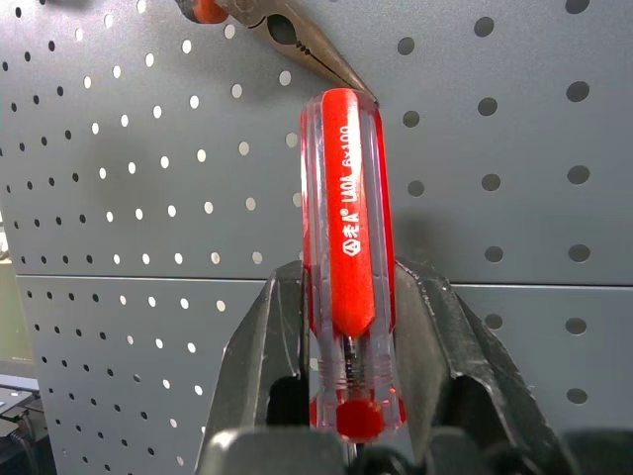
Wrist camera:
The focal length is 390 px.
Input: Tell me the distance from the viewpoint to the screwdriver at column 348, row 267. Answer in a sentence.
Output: It's about 8.9 centimeters away.
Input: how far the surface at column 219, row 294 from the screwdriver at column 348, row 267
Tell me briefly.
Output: About 11.0 centimeters apart.
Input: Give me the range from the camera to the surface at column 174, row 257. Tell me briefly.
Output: Roughly 19.3 centimeters.
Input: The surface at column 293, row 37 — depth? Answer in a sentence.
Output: The camera is 12.9 centimeters from the surface at column 293, row 37.
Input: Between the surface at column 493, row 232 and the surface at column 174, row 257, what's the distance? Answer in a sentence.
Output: That's roughly 14.4 centimeters.
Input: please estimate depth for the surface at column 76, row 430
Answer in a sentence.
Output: It's roughly 26.4 centimeters from the lens.
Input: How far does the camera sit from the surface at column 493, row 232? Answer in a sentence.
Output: The depth is 12.6 centimeters.
